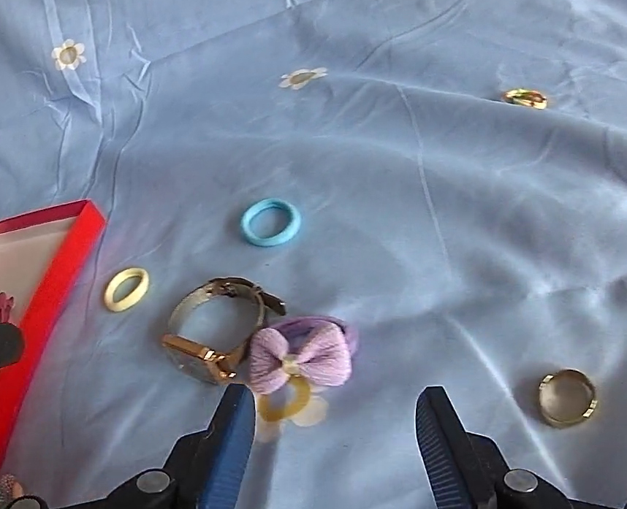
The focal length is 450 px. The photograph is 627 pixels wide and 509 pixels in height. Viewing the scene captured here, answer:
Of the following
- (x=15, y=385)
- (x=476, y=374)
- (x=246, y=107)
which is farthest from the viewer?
(x=246, y=107)

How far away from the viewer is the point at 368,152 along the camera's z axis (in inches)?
10.80

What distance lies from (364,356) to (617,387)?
108 millimetres

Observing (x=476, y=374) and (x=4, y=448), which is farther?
(x=4, y=448)

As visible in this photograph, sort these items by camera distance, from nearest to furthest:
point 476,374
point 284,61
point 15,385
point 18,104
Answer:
point 476,374
point 15,385
point 284,61
point 18,104

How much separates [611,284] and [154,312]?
250 millimetres

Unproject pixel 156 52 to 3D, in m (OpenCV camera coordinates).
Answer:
(-0.190, -0.245, 0.481)

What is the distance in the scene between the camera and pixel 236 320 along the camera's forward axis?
234 millimetres

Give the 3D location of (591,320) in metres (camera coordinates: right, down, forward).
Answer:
(0.116, 0.027, 0.161)

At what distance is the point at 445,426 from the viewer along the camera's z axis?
3.58 inches

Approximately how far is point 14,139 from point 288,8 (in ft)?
1.375

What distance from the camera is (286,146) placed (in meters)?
0.307

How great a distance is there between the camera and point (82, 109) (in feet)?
1.649

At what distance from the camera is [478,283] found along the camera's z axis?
0.643ft

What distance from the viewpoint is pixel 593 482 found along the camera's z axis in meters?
0.116

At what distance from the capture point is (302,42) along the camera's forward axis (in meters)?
0.429

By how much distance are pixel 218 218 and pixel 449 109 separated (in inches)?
6.78

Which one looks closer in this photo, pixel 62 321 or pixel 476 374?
pixel 476 374

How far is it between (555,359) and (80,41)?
0.600 metres

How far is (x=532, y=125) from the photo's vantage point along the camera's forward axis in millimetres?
239

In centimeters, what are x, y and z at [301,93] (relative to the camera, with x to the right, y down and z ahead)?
(-1.1, -14.1, 37.4)

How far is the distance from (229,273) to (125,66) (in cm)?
37.8

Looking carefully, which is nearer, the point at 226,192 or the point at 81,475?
the point at 81,475
